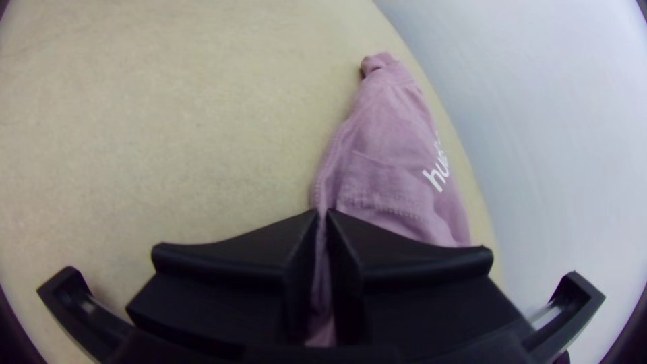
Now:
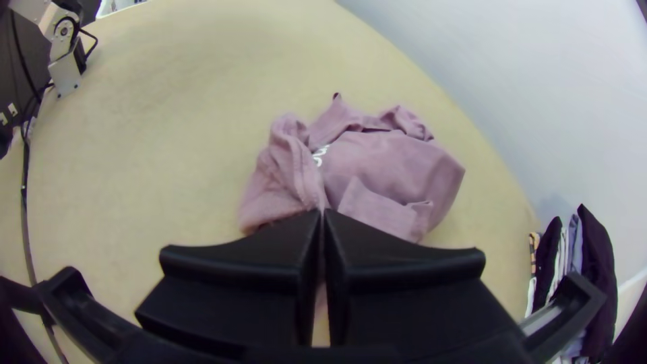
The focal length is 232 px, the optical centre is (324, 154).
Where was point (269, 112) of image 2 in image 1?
[208, 135]
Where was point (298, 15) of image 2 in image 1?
out of view
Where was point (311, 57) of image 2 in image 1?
[332, 49]
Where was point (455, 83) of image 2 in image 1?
[479, 156]
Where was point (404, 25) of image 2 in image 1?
[446, 62]
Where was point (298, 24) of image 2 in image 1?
out of view
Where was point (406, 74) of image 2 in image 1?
[442, 128]
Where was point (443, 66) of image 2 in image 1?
[474, 130]
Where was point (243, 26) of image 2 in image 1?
out of view
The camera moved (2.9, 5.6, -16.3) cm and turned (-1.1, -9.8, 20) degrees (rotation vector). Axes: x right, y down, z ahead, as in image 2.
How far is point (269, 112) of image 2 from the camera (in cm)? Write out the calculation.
Same point in image 1: (208, 135)
Lens distortion: too large to triangulate
Depth by eye ≈ 27.0 cm
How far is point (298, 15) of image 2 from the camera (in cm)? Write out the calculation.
Same point in image 1: out of view, so can't triangulate
Depth by eye ≈ 46.1 cm
